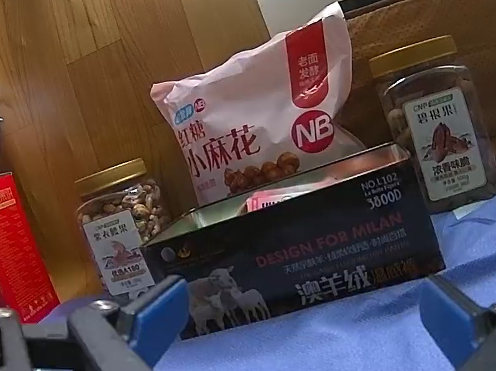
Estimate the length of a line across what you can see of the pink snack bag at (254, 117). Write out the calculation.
Actual span: about 20.1 cm
Edges: (182, 150), (350, 75)
Span in the image = sqrt((350 - 182)^2 + (150 - 75)^2) = 184 px
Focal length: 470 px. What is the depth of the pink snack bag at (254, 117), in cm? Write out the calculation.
Distance = focal length * actual span / span in the image = 470 * 20.1 / 184 = 51.3 cm
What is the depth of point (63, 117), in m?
0.567
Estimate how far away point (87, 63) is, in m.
0.550
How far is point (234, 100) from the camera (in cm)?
48.7
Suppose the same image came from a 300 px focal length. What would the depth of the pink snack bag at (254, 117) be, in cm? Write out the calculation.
Distance = focal length * actual span / span in the image = 300 * 20.1 / 184 = 32.8 cm
